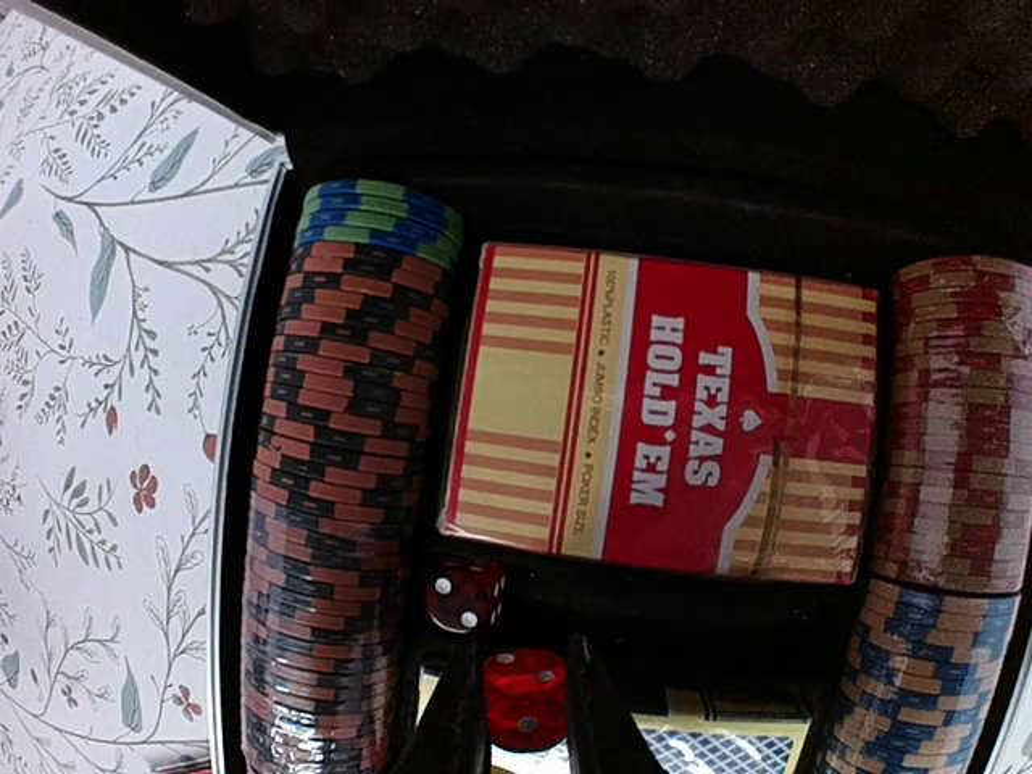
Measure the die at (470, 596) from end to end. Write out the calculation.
Actual size ≈ 1.7 cm
Edges: (424, 592), (500, 600)
Size in pixels = sqrt((500 - 424)^2 + (600 - 592)^2) = 76 px
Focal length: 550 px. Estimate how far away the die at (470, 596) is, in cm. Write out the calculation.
Distance from the camera = focal length * actual size / size in pixels = 550 * 1.7 / 76 = 12.3 cm
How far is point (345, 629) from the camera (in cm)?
10.2
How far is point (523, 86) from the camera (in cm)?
10.3
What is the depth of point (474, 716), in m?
0.067
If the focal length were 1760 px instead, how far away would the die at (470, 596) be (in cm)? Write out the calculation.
Distance from the camera = focal length * actual size / size in pixels = 1760 * 1.7 / 76 = 39.4 cm
